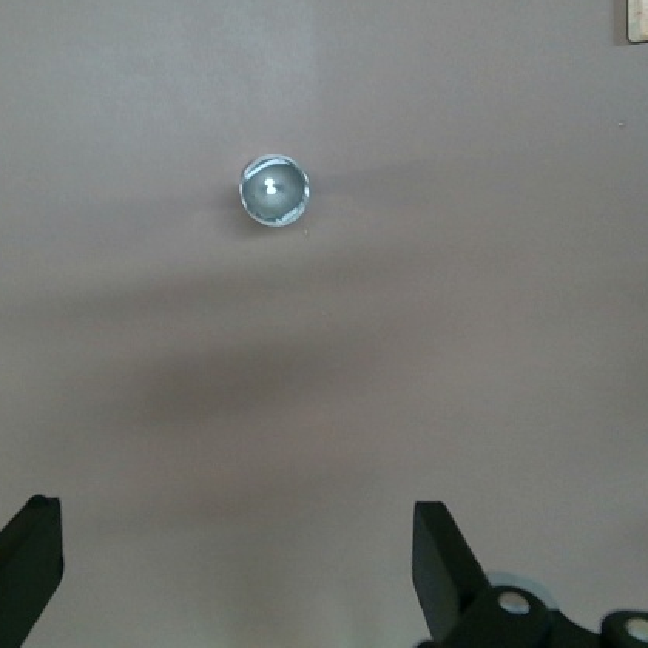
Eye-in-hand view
Point to the metal jigger cup, then give the depth in inches.
(275,190), 18 inches
